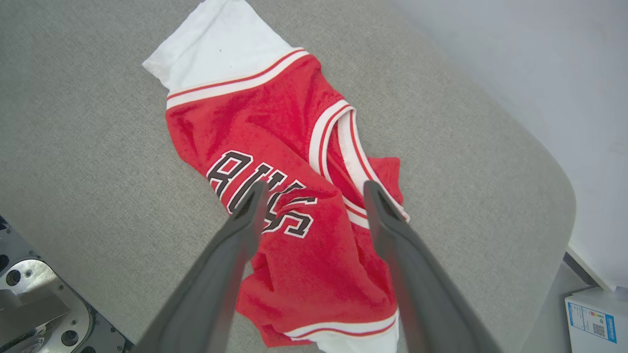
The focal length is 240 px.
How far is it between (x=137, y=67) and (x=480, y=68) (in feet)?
1.908

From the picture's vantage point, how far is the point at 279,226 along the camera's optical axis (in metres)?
0.213

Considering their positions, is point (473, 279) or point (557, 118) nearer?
point (473, 279)

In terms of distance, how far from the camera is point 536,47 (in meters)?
0.379

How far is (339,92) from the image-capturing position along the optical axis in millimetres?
279

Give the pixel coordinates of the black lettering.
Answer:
(239,195)

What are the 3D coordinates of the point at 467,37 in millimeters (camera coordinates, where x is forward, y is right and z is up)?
(442, 296, 262)

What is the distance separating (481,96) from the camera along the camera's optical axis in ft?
1.103

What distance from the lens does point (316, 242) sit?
212 millimetres

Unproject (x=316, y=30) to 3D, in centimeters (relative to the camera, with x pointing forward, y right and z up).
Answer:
(29.2, 0.4, 17.7)

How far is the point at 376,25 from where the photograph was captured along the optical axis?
1.040ft

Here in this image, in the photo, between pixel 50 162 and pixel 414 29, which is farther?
pixel 414 29

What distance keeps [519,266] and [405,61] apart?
30.3 cm

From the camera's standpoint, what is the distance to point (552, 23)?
13.46 inches

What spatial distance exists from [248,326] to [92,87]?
0.293 metres

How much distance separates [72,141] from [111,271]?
138mm

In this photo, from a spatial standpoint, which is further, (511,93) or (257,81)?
(511,93)

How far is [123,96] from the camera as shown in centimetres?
24.1
